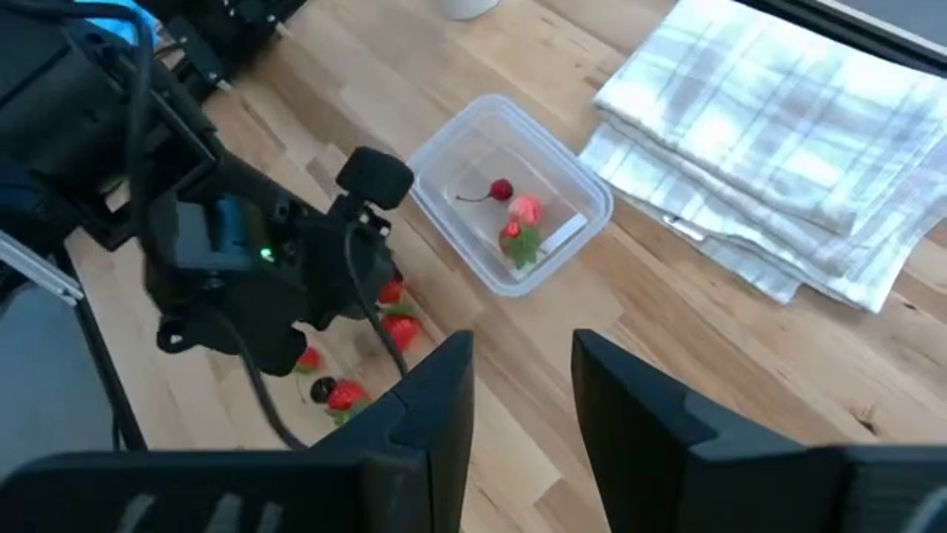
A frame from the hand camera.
**Question:** is the red strawberry @ (346, 394) more right than the gripper fingers
**Answer:** no

**Question:** How far away along the pointing direction is the red strawberry @ (346, 394) from the gripper fingertips?
**Answer:** 10.3 inches

**Question:** wrist camera: gripper needs up or down to point at the red strawberry @ (346, 394)?
**Answer:** down

